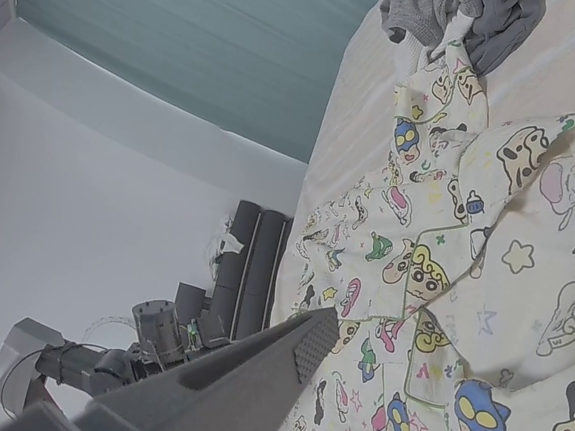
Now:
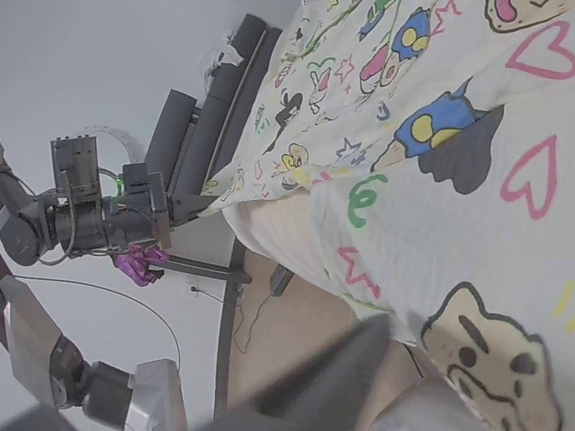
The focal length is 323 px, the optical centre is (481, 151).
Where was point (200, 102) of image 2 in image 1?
[209, 292]
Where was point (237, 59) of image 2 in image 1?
[238, 247]
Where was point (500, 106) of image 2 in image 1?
out of view
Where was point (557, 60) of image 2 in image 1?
out of view
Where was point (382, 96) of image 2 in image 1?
out of view
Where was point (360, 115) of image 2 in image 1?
out of view
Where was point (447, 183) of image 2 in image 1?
out of view
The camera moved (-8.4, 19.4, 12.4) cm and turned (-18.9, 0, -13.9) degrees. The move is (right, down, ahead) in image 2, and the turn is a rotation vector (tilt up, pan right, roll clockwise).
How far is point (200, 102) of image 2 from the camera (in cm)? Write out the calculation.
Same point in image 1: (209, 292)
Lens distortion: too large to triangulate
Depth ≈ 162.6 cm
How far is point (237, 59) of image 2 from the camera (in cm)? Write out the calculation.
Same point in image 1: (238, 247)
Lens distortion: too large to triangulate
Depth ≈ 162.2 cm
